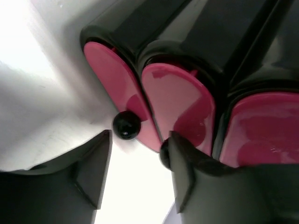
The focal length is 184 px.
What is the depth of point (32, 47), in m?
0.124
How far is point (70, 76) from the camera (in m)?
0.156
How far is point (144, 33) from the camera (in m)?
0.116
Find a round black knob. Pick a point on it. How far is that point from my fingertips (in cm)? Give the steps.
Where the fingertips would meet: at (139, 134), depth ≈ 14.9 cm
Round black knob: at (126, 126), depth ≈ 17.8 cm
Forward = object depth - fingertip depth = 17.8 - 14.9 = 2.9 cm
Right of the fingertips ≈ -1.3 cm
Down from the fingertips ≈ -0.4 cm
Straight-line distance = √(forward² + right² + down²) = √(2.9² + (-1.3)² + (-0.4)²) = 3.2 cm
